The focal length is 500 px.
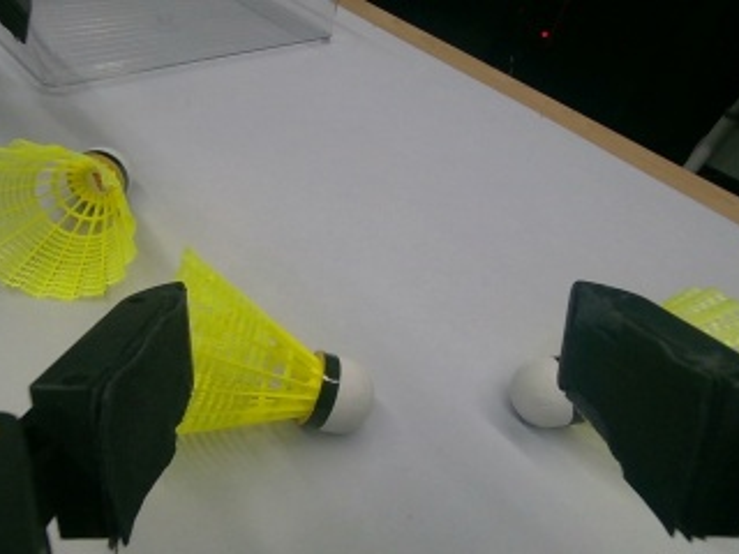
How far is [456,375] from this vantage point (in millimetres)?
214

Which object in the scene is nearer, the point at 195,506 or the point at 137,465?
the point at 137,465

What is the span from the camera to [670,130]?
1.589m

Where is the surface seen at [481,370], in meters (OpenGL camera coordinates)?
(0.047, -0.040, -0.219)

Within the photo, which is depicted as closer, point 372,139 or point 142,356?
point 142,356

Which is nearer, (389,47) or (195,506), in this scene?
(195,506)

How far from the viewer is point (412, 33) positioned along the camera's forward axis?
57.3 cm

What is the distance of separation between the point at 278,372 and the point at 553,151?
30.8 cm

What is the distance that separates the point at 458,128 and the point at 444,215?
0.381 ft

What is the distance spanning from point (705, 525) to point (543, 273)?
21.6 centimetres

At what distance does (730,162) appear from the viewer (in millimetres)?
1471

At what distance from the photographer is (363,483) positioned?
172 mm

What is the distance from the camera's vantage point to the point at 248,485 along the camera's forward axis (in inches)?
6.36

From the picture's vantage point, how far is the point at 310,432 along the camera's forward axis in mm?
180

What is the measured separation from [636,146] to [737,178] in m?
1.294

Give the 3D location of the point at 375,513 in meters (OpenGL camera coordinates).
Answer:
(0.002, -0.078, -0.165)

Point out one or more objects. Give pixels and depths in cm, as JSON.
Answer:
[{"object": "tray", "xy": [165, 28], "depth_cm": 39.8}]

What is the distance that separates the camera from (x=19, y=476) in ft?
0.164
